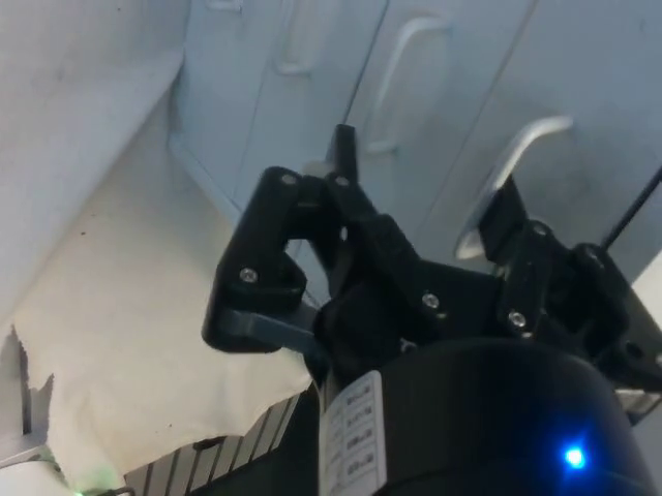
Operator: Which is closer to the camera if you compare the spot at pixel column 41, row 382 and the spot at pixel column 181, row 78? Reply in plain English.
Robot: Of the spot at pixel column 41, row 382 and the spot at pixel column 181, row 78, the camera is closer to the spot at pixel column 181, row 78.
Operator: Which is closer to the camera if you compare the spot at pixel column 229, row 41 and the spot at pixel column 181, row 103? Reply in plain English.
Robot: Of the spot at pixel column 229, row 41 and the spot at pixel column 181, row 103, the camera is closer to the spot at pixel column 229, row 41.
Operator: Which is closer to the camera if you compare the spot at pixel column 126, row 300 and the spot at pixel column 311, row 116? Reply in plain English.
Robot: Of the spot at pixel column 126, row 300 and the spot at pixel column 311, row 116, the camera is closer to the spot at pixel column 311, row 116.
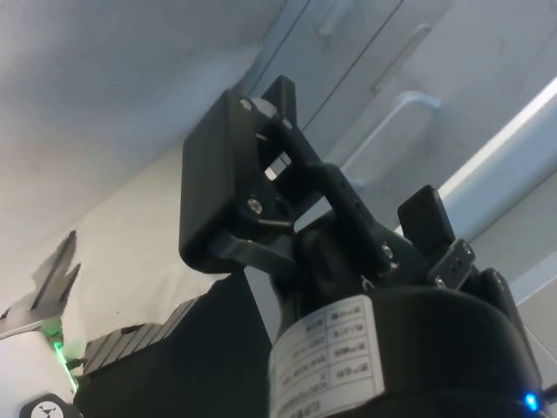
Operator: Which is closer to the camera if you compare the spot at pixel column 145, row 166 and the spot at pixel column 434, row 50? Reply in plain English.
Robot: Of the spot at pixel column 145, row 166 and the spot at pixel column 434, row 50, the camera is closer to the spot at pixel column 434, row 50.
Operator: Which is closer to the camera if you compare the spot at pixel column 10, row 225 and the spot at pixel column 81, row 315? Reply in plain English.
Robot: Of the spot at pixel column 10, row 225 and the spot at pixel column 81, row 315, the camera is closer to the spot at pixel column 10, row 225.
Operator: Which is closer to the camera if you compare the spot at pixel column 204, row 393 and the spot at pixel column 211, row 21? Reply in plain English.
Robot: Of the spot at pixel column 204, row 393 and the spot at pixel column 211, row 21, the camera is closer to the spot at pixel column 211, row 21.
